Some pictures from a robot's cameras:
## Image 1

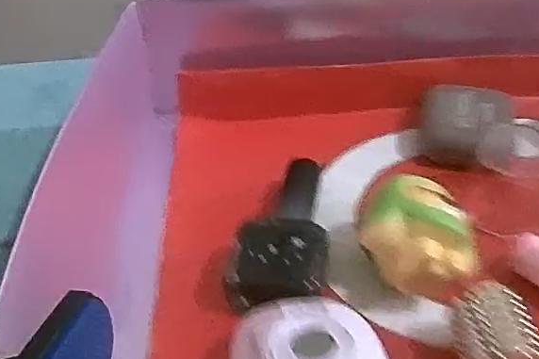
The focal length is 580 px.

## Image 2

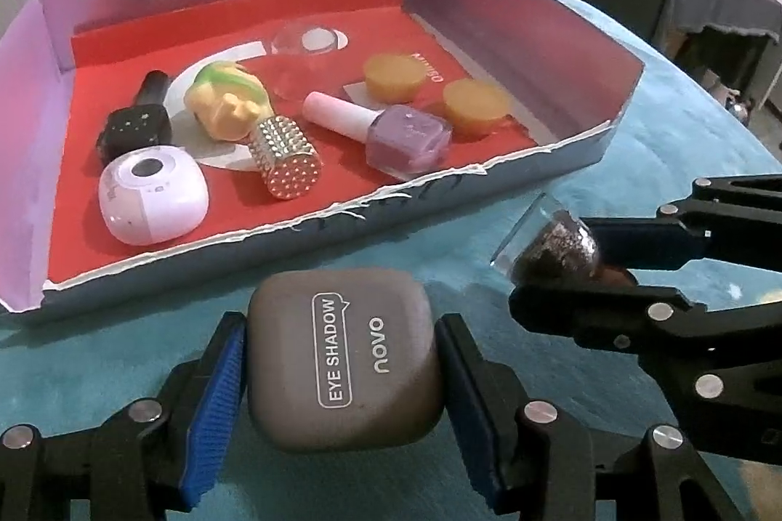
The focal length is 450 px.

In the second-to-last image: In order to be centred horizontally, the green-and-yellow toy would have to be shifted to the left.
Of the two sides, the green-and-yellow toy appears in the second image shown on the left.
